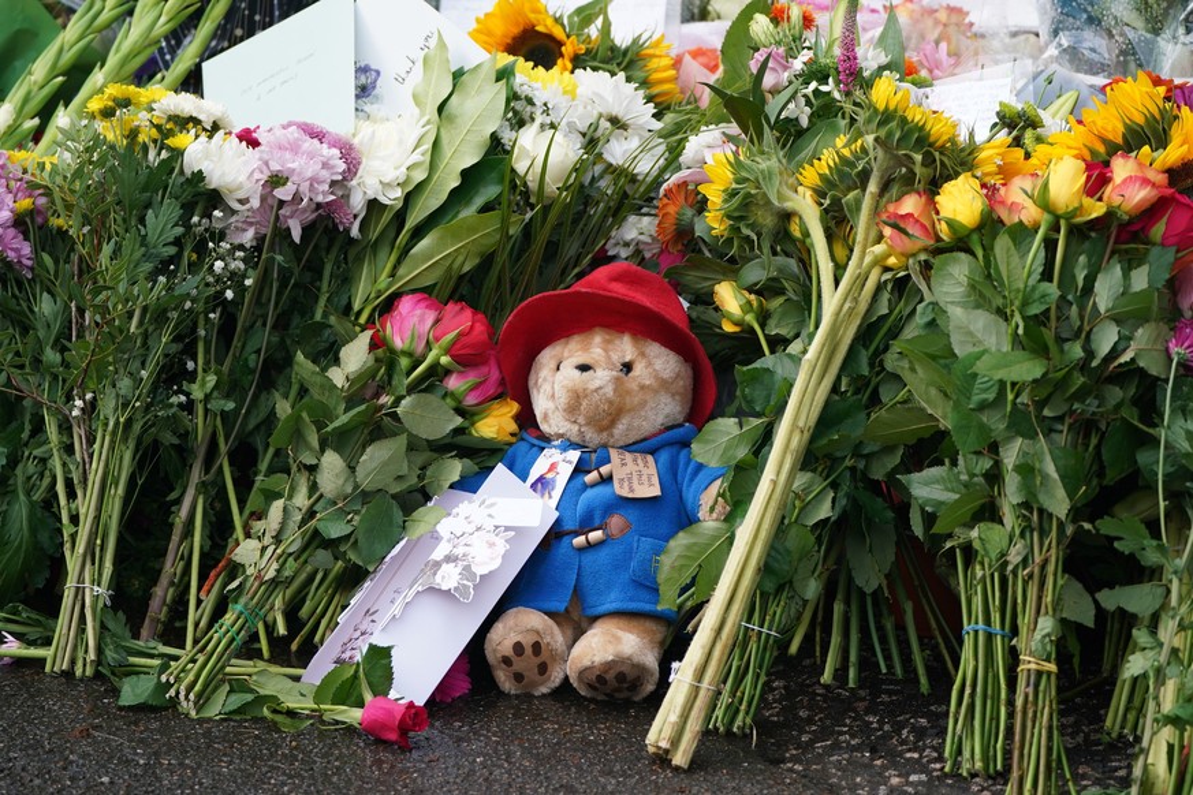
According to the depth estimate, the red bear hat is 1.3 m from the camera.
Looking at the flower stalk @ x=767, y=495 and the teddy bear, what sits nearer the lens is the flower stalk.
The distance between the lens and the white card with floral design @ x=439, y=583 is 1.3 m.
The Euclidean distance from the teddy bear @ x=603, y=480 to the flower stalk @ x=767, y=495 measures 0.2 m.
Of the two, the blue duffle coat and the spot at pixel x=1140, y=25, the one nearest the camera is the blue duffle coat.
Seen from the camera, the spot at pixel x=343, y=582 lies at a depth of 1.4 m.
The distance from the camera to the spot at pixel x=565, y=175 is 1.4 m.
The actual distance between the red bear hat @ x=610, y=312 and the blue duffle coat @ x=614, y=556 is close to 0.2 m.
